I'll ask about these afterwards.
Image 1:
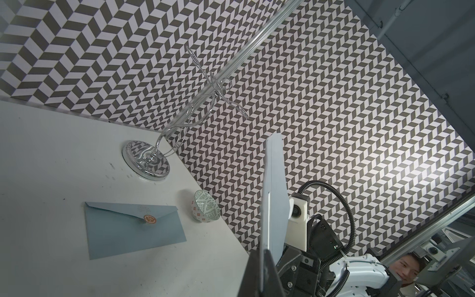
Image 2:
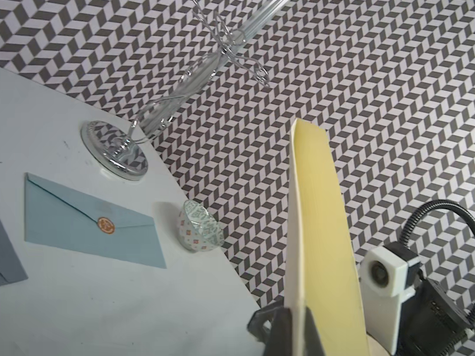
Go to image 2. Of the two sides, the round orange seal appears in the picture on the left.
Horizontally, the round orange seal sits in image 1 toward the left.
